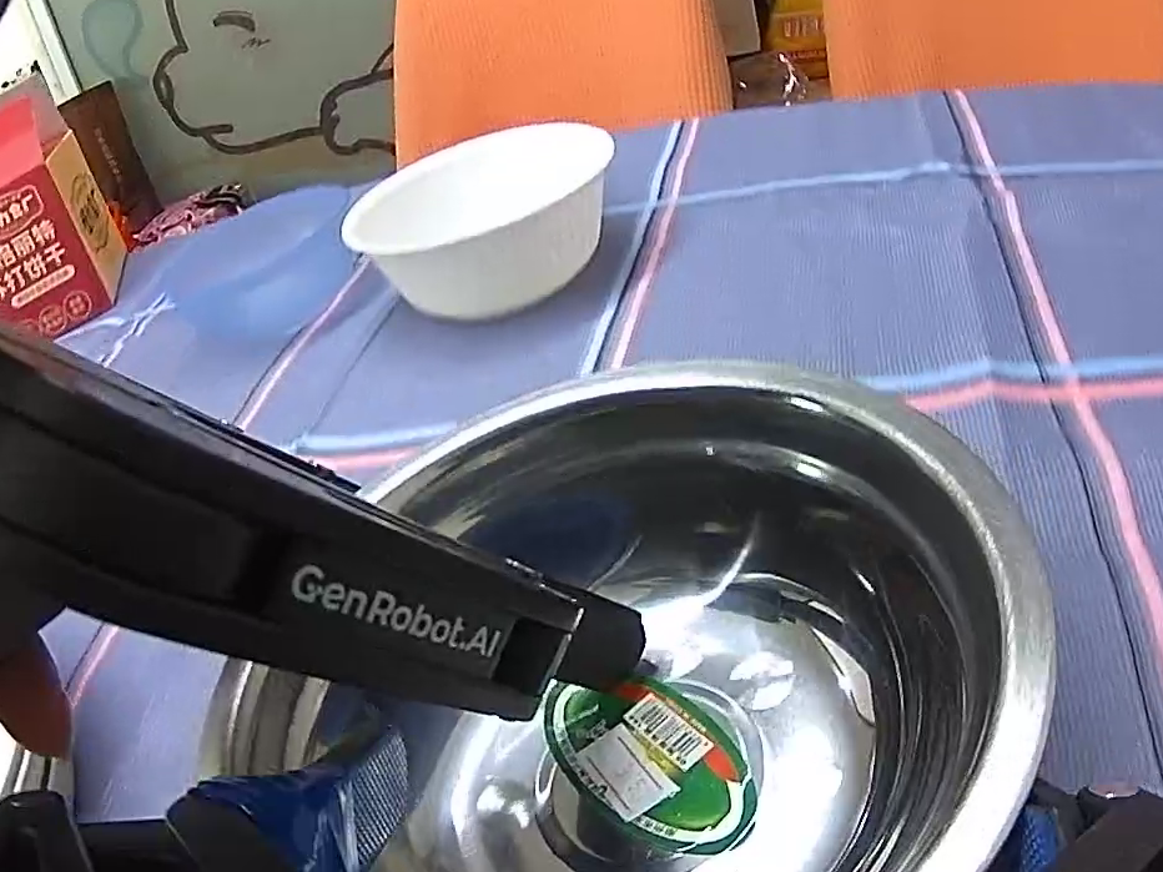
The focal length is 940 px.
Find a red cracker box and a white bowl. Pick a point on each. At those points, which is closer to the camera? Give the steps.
Red cracker box: pixel (6, 223), depth ≈ 43.5 cm
White bowl: pixel (513, 257), depth ≈ 32.7 cm
Comparison: 32.7 < 43.5
Closer to the camera: white bowl
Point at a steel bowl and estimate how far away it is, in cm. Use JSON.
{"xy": [832, 578], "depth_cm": 15.8}
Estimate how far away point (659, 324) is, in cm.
32.7
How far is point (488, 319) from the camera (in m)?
0.354
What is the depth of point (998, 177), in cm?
36.5
